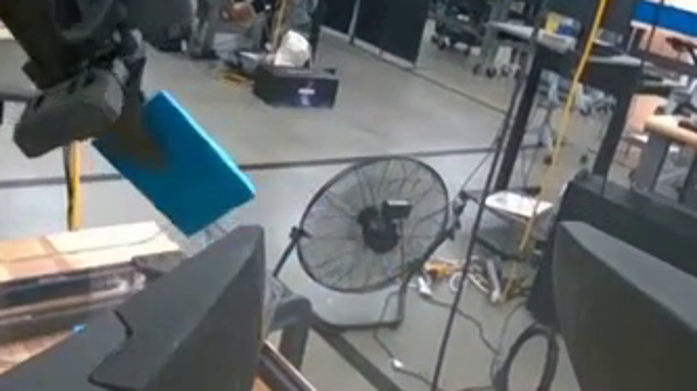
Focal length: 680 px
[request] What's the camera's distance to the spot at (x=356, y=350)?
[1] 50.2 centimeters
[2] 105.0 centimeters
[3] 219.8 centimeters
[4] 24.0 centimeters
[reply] 3
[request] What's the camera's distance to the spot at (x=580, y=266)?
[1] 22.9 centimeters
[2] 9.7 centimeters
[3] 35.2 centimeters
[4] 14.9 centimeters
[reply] 2
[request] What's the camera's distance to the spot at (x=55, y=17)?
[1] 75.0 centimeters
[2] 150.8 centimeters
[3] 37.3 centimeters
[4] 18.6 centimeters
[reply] 3
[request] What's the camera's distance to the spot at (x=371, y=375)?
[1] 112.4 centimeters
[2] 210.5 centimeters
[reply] 2
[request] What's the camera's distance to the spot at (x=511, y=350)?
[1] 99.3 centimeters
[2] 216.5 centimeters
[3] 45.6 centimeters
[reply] 2
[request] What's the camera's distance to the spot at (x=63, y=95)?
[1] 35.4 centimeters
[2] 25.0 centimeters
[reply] 1
